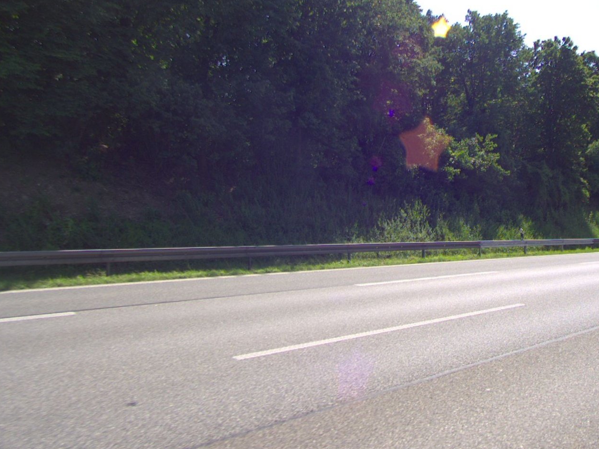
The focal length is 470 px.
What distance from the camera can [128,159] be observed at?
66.7ft

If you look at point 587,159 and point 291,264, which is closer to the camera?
point 291,264

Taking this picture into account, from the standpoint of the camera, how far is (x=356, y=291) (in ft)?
33.0

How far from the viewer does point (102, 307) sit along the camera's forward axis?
8.40 meters

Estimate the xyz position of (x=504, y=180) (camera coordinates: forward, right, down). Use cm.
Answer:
(3268, 1476, -305)

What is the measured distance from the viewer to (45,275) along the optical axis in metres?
13.9

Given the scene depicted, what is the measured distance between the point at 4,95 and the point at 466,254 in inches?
735

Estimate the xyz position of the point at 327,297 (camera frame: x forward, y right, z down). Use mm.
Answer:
(9175, 545, 1373)

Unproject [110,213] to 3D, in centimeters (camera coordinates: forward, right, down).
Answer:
(1749, -657, -36)

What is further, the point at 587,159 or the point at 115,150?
the point at 587,159

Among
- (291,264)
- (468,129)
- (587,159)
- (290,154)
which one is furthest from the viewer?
(587,159)

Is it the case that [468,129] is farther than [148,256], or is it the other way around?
[468,129]

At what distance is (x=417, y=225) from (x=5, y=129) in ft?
62.2

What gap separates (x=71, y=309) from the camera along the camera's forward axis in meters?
8.34

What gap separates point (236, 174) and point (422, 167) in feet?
45.1

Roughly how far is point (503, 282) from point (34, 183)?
1575 cm

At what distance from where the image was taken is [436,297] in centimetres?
909

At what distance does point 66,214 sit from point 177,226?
3.52 meters

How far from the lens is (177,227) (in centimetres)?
1808

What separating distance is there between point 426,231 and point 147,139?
45.6 ft

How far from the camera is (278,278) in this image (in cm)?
1251

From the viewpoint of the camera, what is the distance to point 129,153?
21.8 metres

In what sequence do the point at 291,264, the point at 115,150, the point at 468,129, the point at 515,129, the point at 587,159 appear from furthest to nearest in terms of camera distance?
the point at 587,159 > the point at 515,129 > the point at 468,129 > the point at 115,150 > the point at 291,264
